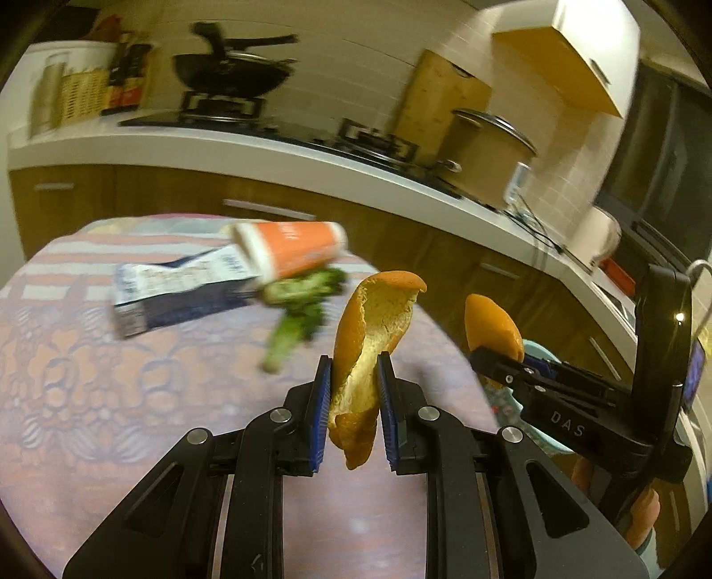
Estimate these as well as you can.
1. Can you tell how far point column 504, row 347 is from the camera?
It's 17.1 cm away.
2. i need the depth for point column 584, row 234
72.6 cm or so.
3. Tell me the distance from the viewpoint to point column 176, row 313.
The depth is 19.3 cm.
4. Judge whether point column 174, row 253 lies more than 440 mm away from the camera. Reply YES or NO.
NO
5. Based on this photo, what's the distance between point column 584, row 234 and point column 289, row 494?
Around 112.0 cm, point to point.
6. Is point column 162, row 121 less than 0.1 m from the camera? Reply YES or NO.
NO
